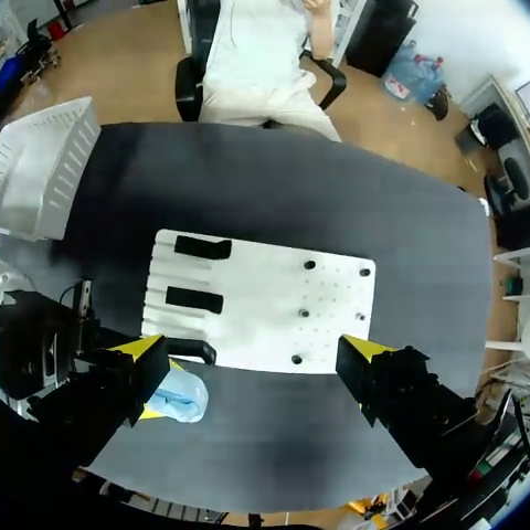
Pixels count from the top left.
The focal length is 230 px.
How wide does the board measure?
=> 15.8 cm.
What's the z-distance of the board from the camera?
=> 28.2 cm.
What's the z-distance of the case from the camera?
=> 12.6 cm.
How far is the case @ (182, 399) away from the board @ (274, 299)?
=> 17.4 cm.
